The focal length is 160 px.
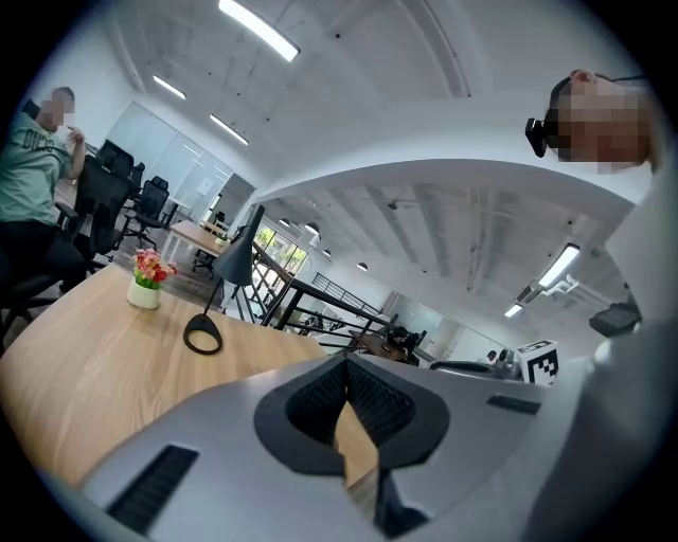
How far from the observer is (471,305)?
4743mm

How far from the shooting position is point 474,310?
15.348 ft

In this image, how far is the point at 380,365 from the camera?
0.296ft

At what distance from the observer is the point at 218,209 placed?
149.28 inches

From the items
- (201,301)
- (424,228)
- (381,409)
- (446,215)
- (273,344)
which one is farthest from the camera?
(424,228)

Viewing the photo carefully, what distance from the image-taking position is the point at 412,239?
437.0cm

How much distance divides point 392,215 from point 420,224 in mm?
747

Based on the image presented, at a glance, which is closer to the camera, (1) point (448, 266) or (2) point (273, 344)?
(2) point (273, 344)

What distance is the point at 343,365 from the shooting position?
9.9 cm

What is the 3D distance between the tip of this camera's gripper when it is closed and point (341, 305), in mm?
1697

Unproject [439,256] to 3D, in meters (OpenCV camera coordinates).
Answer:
(2.823, -0.452, 4.230)

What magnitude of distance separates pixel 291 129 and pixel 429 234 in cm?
405.7

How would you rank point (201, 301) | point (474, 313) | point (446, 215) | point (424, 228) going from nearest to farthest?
point (201, 301), point (446, 215), point (424, 228), point (474, 313)

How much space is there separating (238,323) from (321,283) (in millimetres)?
6398

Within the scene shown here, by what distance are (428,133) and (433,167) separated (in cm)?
57.6

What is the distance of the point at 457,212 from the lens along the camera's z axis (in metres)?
2.524

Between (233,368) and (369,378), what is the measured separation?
1.871ft

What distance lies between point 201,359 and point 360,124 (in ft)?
10.021

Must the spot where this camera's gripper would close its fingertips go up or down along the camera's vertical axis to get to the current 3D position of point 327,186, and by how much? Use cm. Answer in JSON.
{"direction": "up", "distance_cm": 113.0}

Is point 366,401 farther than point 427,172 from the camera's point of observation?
No

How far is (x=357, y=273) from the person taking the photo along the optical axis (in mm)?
7032

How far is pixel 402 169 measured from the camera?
1039mm

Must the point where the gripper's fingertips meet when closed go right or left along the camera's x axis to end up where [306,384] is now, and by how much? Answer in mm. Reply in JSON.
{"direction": "left", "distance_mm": 25}

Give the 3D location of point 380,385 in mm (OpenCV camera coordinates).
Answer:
(20, 59, 72)

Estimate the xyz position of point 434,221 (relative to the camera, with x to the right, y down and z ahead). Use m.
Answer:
(2.054, -1.118, 3.168)

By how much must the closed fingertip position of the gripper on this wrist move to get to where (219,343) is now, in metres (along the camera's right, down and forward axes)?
(-0.454, 0.208, 0.365)
